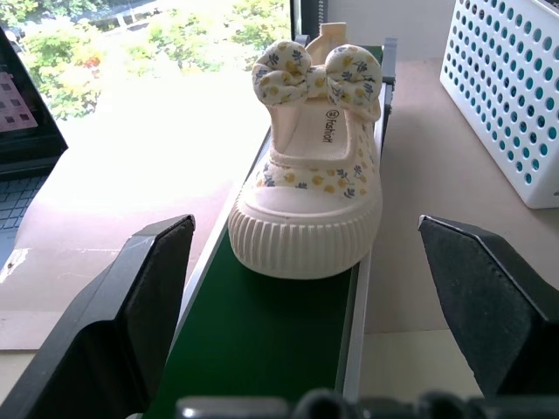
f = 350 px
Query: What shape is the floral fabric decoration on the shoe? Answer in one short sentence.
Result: The decoration is shaped like a bow.
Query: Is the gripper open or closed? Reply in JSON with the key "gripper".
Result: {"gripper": "open"}
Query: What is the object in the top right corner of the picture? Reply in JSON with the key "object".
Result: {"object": "white plastic basket with holes"}
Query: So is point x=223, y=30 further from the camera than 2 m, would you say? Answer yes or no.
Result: No.
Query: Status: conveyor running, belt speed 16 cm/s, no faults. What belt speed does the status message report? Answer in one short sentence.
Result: The reported belt speed is 16 cm/s.
